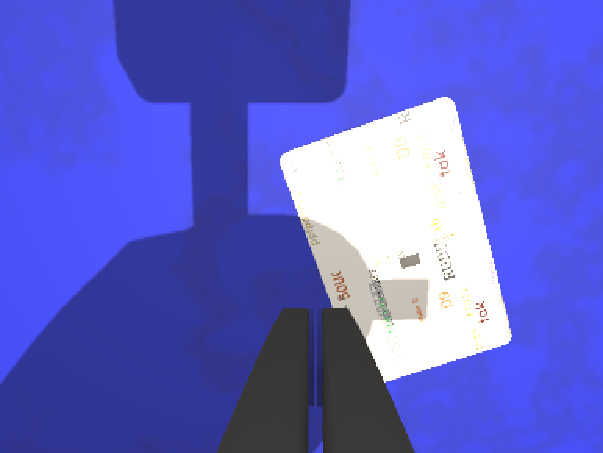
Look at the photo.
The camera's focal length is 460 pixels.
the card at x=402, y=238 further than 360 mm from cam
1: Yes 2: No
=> 2
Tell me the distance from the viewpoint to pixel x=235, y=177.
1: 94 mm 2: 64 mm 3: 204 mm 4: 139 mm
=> 4
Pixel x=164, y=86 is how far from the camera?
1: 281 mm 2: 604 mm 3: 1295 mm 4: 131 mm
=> 4
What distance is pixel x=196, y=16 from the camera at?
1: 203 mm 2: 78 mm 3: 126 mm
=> 3
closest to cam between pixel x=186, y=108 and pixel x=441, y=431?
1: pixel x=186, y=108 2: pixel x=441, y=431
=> 1
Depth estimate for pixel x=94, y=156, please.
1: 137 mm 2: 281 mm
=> 1
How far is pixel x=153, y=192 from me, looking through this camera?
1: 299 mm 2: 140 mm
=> 2
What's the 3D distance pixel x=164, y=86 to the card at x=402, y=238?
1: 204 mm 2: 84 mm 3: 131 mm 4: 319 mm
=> 2
